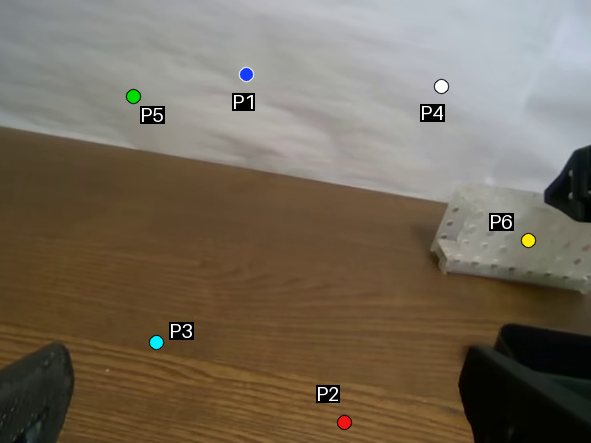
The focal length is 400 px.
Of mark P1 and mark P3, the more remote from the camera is mark P1.
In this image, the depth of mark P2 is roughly 283 mm.
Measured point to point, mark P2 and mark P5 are 531 mm apart.
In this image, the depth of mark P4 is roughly 572 mm.
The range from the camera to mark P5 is 588 mm.
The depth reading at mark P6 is 466 mm.
